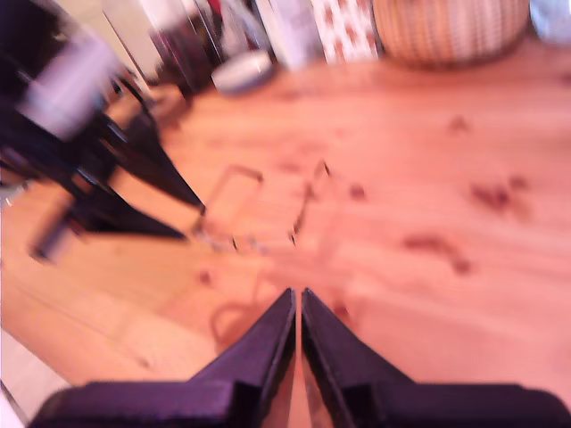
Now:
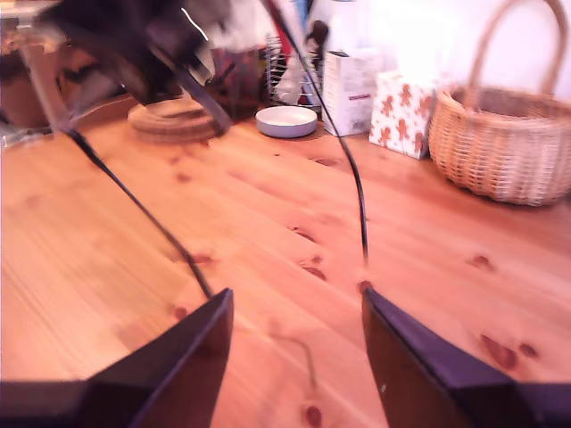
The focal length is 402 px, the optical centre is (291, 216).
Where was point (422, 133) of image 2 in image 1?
[370, 30]
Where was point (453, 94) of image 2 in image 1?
out of view
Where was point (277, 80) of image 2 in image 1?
[220, 38]
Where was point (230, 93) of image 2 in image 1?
[182, 70]
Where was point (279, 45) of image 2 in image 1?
[206, 4]
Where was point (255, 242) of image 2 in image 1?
[249, 194]
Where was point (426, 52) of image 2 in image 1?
out of view
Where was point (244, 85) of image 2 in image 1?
[191, 56]
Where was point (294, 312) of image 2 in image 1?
[301, 237]
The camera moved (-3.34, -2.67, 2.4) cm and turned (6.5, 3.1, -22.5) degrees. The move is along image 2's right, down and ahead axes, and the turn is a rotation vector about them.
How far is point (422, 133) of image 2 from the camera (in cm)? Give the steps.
In image 1: (370, 30)
Lens distortion: small
Without the rotation = (370, 30) rotated by (-6.5, -3.1, 22.5) degrees = (399, 121)
Disparity in x = 399 − 422 = -23 px
Pixels from centre = 399 − 291 = 108 px
Depth = (focal length × move right − pixels from centre × move ahead) / disparity = (402 × (-3.34) − 108 × 2.4) / (-23) = (-1342.68 − 259.2) / (-23) = -1601.88 / (-23) = 69.6 cm
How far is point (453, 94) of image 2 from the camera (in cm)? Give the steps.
In image 1: out of view, so can't triangulate
Estimated depth ≈ 64.9 cm
